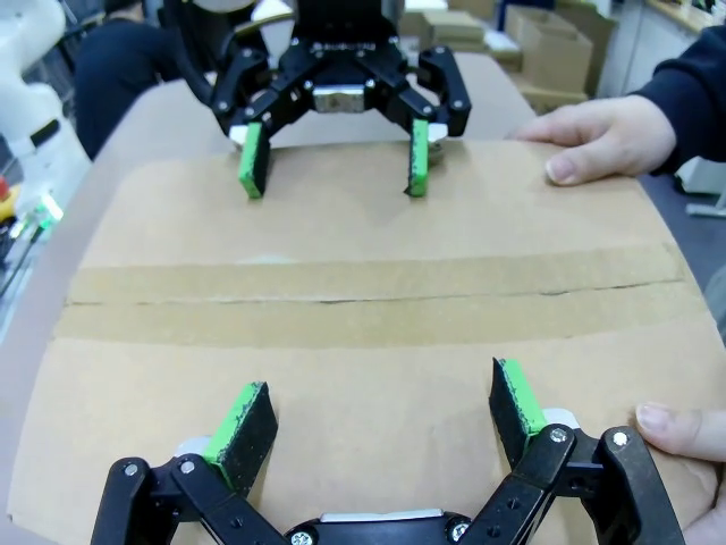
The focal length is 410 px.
By my estimate, point (61, 65) is 245.0 cm from the camera.
By my estimate, point (344, 326) is 17.0 cm from the camera.
By my estimate, point (337, 304) is 17.6 cm from the camera.
By my estimate, point (429, 133) is 21.2 cm from the camera.
By my estimate, point (278, 95) is 21.5 cm from the camera.
